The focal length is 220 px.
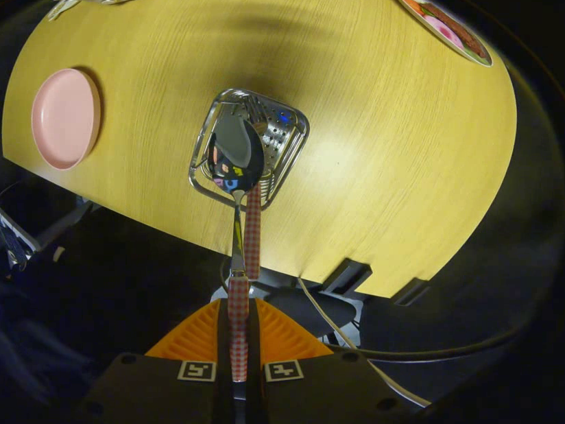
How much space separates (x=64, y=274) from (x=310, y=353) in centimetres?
37.9

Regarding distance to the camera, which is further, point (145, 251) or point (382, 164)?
point (145, 251)

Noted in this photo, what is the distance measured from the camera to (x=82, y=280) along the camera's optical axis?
0.758ft

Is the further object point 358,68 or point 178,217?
point 178,217

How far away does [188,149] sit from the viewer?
260 mm

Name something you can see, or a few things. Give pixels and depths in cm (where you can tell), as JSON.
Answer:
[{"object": "wooden table", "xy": [379, 164], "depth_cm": 25.3}, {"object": "pink plate", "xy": [65, 118], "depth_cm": 21.4}, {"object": "spoon", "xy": [238, 157], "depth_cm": 14.0}, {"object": "wire cutlery holder", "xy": [290, 143]}]

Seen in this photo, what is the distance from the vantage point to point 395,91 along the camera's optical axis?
0.658 ft

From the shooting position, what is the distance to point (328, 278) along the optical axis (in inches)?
13.90

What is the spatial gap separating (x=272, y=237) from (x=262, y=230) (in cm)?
1.9

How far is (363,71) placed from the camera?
0.19 meters

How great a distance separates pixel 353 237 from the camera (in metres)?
0.31

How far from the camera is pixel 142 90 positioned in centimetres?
21.6

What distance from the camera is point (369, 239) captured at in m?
0.31

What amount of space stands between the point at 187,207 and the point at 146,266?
6.12 inches

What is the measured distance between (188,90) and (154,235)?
0.29 meters

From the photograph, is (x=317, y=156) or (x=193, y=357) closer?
(x=193, y=357)

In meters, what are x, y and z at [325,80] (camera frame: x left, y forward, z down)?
(-0.055, 0.204, -0.163)

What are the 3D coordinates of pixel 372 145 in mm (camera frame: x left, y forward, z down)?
(-109, 241, -87)
